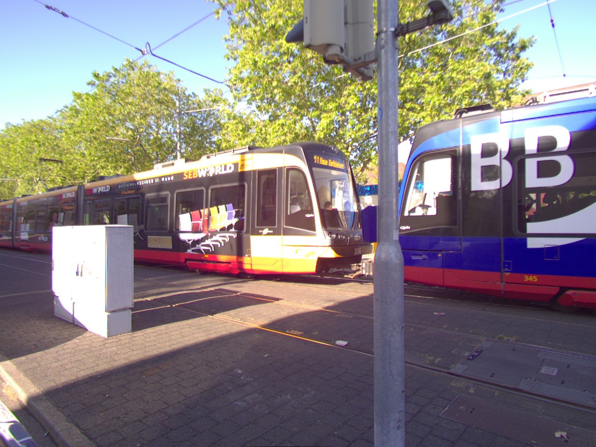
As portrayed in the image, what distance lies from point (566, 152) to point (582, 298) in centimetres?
212

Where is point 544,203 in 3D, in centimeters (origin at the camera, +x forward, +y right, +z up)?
(577, 376, 30)

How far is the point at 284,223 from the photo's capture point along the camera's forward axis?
8.39 meters

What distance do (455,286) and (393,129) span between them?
5.50 metres

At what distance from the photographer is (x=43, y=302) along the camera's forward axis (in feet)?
22.6

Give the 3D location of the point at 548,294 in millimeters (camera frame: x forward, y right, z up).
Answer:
(5769, 3819, -1049)

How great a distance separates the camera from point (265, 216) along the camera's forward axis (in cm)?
881

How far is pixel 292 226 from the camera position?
27.4ft

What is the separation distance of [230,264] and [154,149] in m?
25.5

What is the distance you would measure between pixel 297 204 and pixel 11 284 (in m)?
7.80

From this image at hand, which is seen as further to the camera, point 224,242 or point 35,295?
point 224,242

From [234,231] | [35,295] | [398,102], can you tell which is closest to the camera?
[398,102]

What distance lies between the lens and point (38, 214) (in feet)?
64.0

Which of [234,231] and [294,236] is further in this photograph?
[234,231]

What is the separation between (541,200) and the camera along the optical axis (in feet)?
19.1

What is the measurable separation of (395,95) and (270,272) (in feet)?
23.5

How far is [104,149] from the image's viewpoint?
2786 cm

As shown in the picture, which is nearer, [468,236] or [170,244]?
[468,236]

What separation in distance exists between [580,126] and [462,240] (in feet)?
7.64

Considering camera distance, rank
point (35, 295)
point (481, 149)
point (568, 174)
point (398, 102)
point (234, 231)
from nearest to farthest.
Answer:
point (398, 102) → point (568, 174) → point (481, 149) → point (35, 295) → point (234, 231)

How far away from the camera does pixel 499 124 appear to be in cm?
621

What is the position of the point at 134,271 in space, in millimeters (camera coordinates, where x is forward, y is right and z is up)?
(4937, -2199, -628)

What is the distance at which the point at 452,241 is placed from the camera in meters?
6.63
